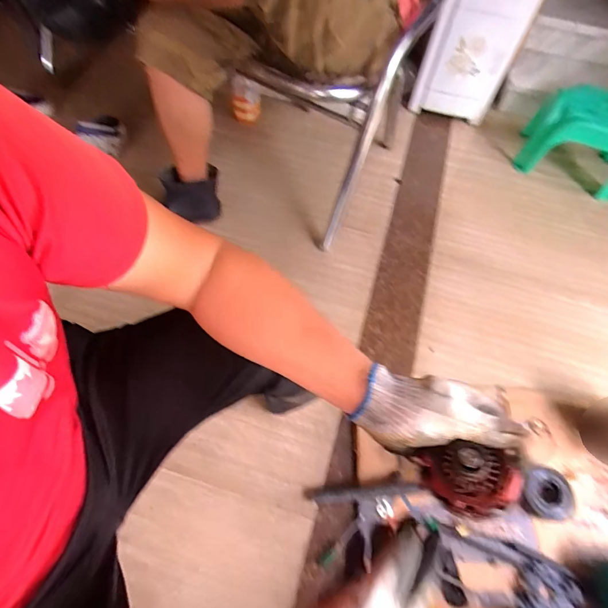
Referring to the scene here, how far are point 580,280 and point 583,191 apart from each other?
0.475 m

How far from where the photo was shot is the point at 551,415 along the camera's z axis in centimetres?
93.4

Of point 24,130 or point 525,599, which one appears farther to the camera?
point 525,599

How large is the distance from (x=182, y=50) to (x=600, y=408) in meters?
1.144

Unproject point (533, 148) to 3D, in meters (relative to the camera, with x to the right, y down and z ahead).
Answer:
(0.888, -0.604, 1.460)

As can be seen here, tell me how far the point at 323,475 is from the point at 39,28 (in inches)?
66.26

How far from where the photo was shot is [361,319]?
3.367ft

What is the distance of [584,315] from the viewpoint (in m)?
1.133

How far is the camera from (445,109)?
61.14 inches

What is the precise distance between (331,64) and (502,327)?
826 millimetres

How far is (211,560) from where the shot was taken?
736 millimetres

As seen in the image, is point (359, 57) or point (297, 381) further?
point (359, 57)

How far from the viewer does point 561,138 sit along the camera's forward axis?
1387mm

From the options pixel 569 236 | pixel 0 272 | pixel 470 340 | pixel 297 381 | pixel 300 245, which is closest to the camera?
pixel 0 272

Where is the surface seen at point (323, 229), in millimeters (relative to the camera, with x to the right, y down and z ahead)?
(63, -237, 1192)

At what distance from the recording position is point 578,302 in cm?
116.2

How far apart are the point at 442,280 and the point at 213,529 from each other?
88.6 centimetres

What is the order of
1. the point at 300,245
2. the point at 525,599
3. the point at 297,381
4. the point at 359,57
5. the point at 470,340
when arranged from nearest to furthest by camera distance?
the point at 297,381
the point at 525,599
the point at 359,57
the point at 470,340
the point at 300,245

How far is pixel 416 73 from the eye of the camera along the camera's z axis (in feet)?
5.569

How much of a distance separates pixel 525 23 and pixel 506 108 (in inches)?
20.20

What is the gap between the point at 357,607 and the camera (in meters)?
0.263

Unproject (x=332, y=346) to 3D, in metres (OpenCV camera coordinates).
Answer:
(0.027, 0.040, 0.354)

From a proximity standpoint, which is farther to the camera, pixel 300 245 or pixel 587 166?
pixel 587 166
